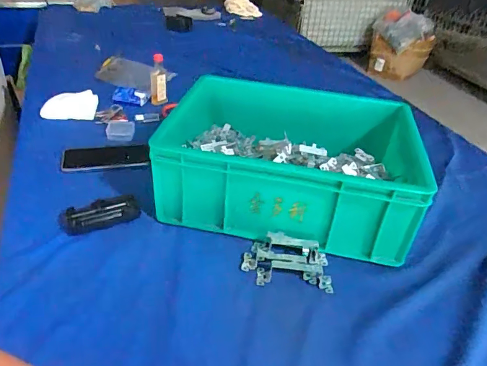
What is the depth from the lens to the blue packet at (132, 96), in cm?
102.0
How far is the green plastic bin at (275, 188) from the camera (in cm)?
71.1
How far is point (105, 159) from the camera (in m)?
0.785
